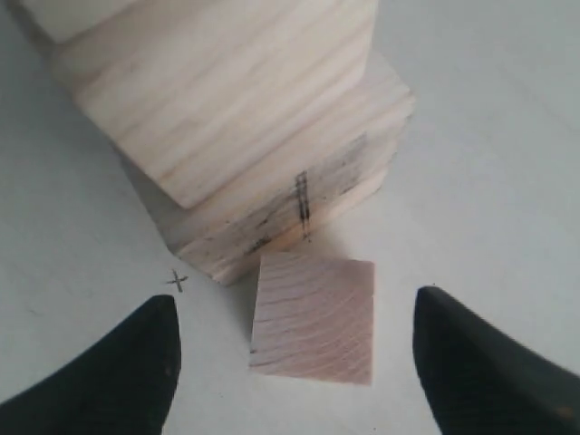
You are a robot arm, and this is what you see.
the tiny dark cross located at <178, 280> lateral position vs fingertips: 5 cm left
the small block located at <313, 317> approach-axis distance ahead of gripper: 2 cm
